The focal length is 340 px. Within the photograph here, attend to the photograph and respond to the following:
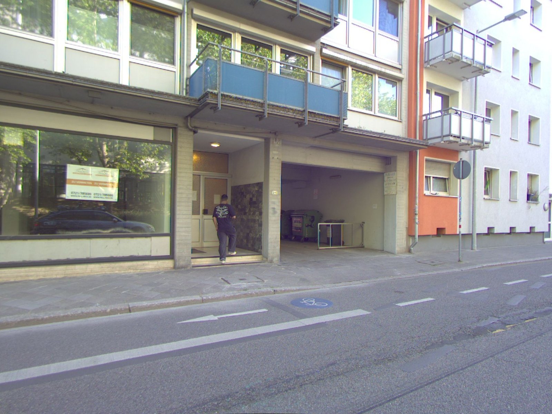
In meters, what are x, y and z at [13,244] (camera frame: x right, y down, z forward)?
(-5.17, 0.70, 6.56)

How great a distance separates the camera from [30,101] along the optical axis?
263 inches

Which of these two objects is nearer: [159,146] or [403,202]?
[159,146]

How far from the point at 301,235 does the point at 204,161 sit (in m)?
6.18

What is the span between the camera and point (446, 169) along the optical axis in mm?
14046

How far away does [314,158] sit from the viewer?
36.0ft

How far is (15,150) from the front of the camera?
10592 millimetres

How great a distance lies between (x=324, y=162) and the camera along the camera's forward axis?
1121 cm

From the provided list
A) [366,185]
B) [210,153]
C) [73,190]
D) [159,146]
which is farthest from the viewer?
[366,185]

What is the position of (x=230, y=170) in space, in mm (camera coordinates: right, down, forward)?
(-1520, -1190, 11431)

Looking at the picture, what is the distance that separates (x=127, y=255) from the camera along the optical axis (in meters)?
7.62

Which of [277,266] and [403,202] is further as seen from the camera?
[403,202]

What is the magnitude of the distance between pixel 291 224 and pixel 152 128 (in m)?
9.19

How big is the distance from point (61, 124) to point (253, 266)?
5.23 m

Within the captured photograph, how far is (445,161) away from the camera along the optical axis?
14.0 metres

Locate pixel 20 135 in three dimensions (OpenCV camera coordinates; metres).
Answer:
(-5.71, -1.55, 7.47)

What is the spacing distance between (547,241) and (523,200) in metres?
2.58

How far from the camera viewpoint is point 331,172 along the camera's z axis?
15.4m

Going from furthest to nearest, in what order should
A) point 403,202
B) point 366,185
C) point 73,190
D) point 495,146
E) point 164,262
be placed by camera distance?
1. point 495,146
2. point 366,185
3. point 403,202
4. point 164,262
5. point 73,190

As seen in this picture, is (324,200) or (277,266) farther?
(324,200)

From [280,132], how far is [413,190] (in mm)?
5669

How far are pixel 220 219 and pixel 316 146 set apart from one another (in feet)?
13.9

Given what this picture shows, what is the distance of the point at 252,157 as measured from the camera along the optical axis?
33.4 feet
